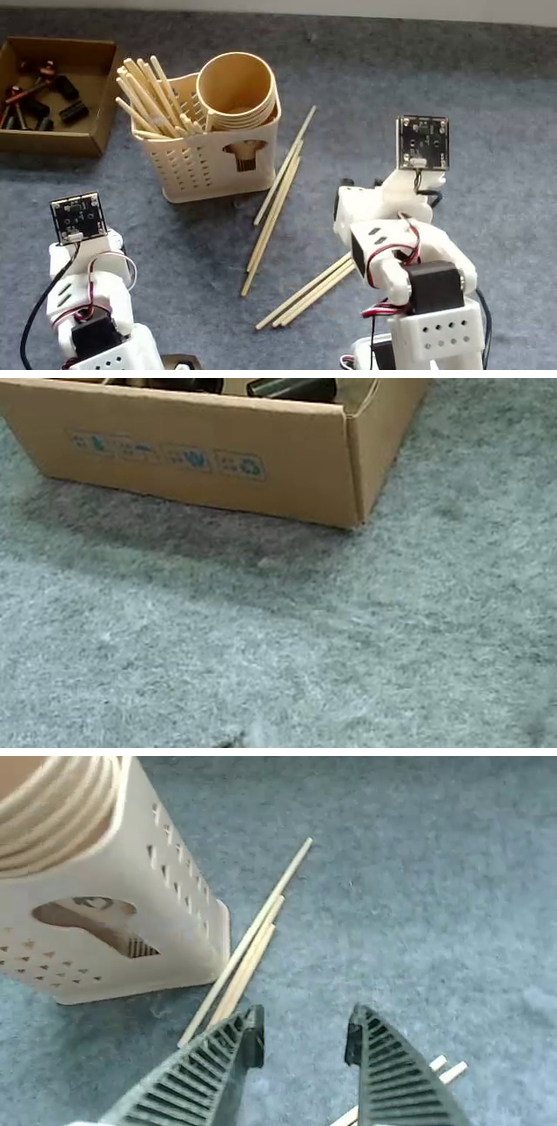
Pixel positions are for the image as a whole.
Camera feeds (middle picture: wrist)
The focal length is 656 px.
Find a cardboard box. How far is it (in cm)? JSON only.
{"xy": [227, 403], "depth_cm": 20.9}
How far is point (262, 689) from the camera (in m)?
0.210
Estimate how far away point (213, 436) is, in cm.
22.4
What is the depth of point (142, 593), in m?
0.243
